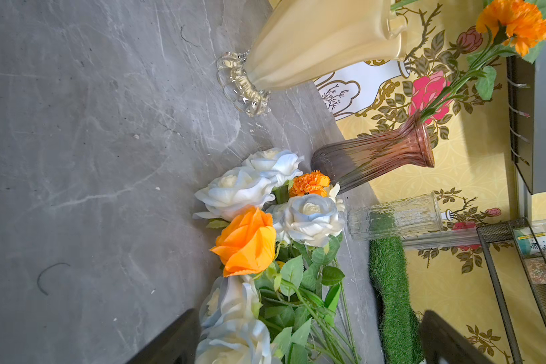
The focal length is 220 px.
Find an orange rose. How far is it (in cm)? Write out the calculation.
Pixel: (245, 243)
Edge pixels: (220, 257), (275, 230)
Apparent span = √((275 - 220)² + (257 - 230)²) = 61 px
Actual span ≈ 5.6 cm
Depth = focal length · actual span / apparent span = 220 · 5.6 / 61 = 20.2 cm
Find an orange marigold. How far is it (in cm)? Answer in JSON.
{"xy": [518, 14], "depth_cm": 24.9}
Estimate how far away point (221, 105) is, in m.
0.31
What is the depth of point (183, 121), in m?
0.26
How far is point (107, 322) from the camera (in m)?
0.17
